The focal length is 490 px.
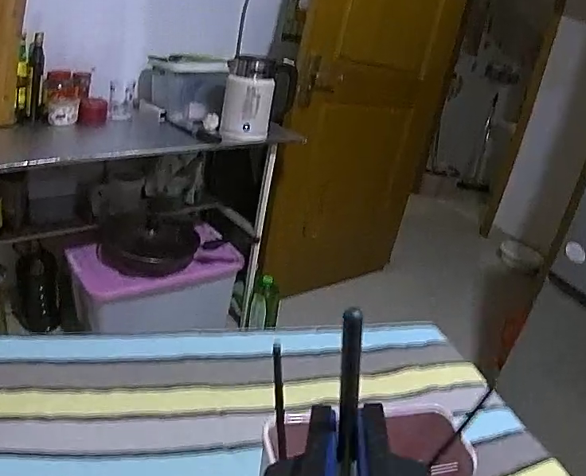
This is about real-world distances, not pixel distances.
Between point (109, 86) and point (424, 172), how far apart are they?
2648 millimetres

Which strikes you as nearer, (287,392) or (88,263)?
(287,392)

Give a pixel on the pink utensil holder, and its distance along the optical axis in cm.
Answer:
(451,450), 33.2 cm

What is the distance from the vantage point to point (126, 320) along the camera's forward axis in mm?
1367

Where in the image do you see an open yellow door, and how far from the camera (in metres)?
[375, 64], 1.721 metres

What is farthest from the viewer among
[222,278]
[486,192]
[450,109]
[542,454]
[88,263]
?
[486,192]

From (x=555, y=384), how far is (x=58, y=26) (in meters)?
1.815

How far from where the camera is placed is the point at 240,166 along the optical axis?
5.628 ft

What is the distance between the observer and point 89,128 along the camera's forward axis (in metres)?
1.289

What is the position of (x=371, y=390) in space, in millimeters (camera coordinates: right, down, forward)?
(93, 183, 566)

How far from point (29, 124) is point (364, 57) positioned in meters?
1.136

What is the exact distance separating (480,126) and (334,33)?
2.812 metres

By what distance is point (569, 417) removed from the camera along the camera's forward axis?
3.841 feet

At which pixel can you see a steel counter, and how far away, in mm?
(72, 152), 1097 mm

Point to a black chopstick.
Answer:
(351,351)

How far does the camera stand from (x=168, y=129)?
4.581ft

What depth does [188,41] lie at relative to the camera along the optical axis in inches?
62.71

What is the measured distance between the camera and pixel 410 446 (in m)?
0.355

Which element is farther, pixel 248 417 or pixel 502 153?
pixel 502 153

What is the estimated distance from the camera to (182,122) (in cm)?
145.3

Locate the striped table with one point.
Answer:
(72, 462)

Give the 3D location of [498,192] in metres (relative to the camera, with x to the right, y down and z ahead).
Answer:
(1.365, -0.331, 3.089)
